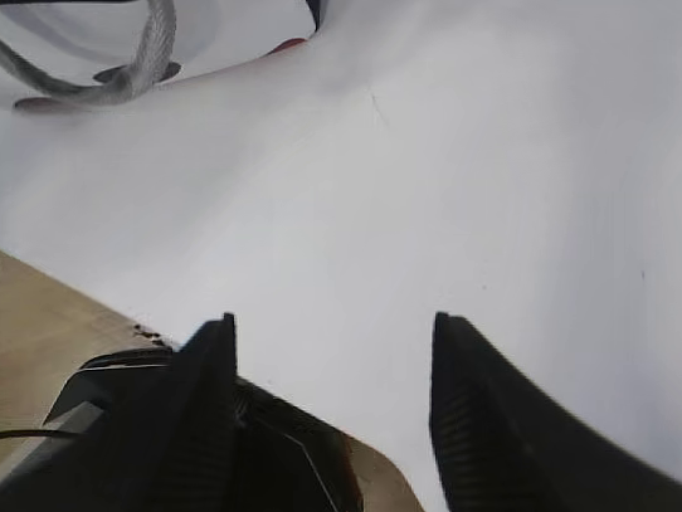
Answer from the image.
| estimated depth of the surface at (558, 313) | 40 cm |
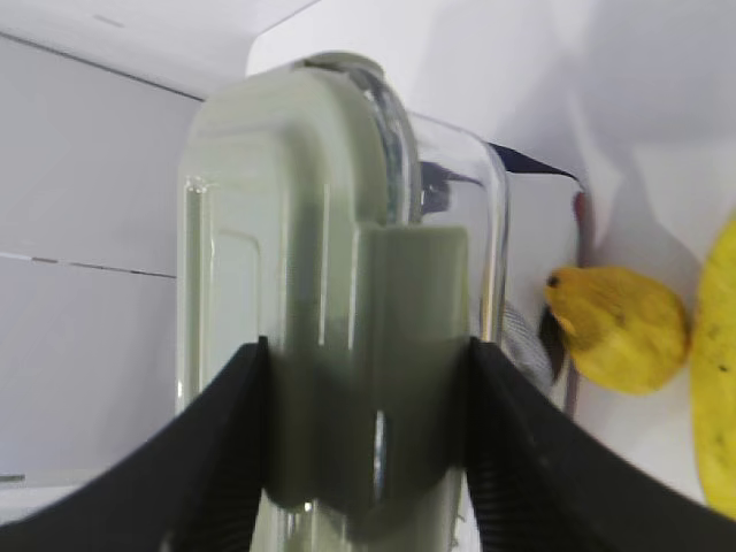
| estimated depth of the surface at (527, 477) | 7 cm |
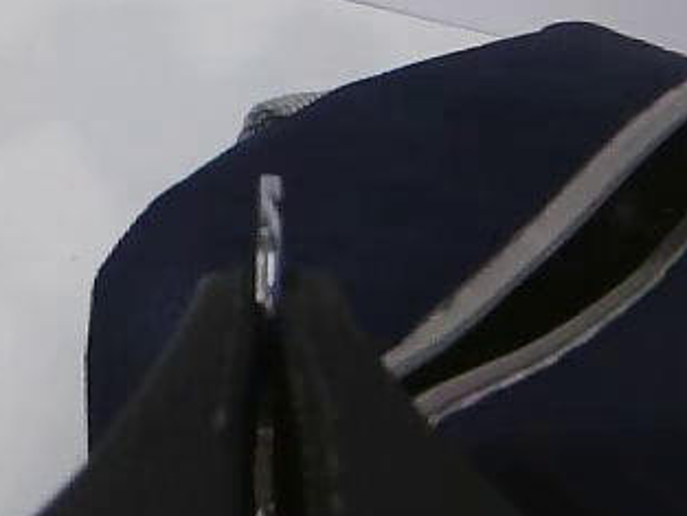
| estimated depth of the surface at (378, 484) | 8 cm |
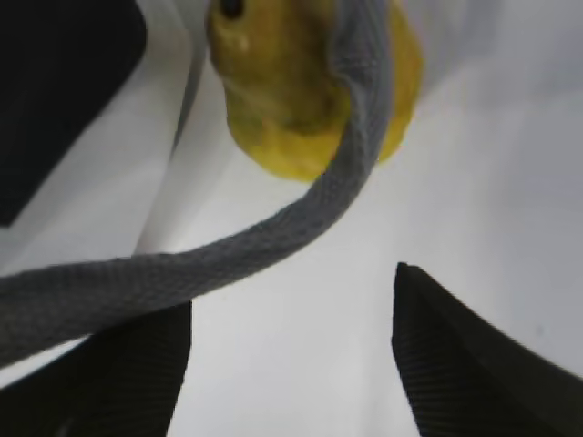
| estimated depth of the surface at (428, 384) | 10 cm |
